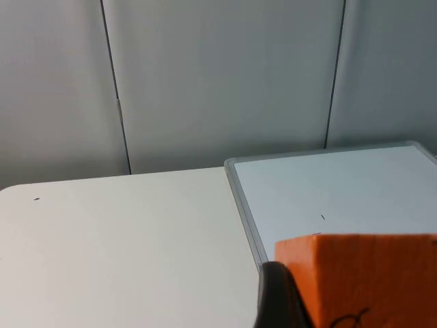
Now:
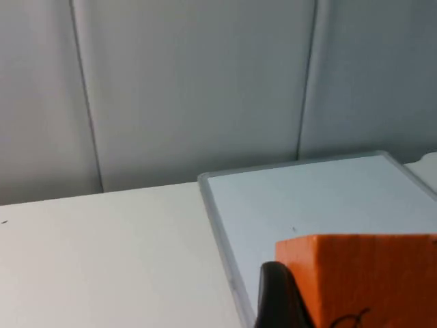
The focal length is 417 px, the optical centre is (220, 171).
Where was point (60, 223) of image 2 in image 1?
[89, 202]
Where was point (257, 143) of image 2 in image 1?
[285, 129]
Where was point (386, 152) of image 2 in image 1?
[418, 143]
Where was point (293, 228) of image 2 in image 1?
[323, 217]
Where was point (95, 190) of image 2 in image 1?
[123, 172]
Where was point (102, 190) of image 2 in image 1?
[130, 171]
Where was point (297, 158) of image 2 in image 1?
[325, 146]
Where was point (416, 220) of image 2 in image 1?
out of view
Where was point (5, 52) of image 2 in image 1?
[39, 31]
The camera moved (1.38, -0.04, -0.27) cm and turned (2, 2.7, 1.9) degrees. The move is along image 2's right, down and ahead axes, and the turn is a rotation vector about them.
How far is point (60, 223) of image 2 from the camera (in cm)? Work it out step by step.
Match in image 1: (89, 202)
Lens distortion: small
With the camera's turn undone = (89, 202) rotated by (-2, -2.7, -1.9) degrees = (68, 222)
Parallax in x = 68 - 60 = 8 px, too small to triangulate
Depth by eye ≈ 71.9 cm
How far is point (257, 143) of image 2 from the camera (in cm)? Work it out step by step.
Match in image 1: (285, 129)
Lens distortion: small
With the camera's turn undone = (285, 129) rotated by (-2, -2.7, -1.9) degrees = (264, 142)
Parallax in x = 264 - 257 = 7 px, too small to triangulate
Depth by eye ≈ 85.1 cm
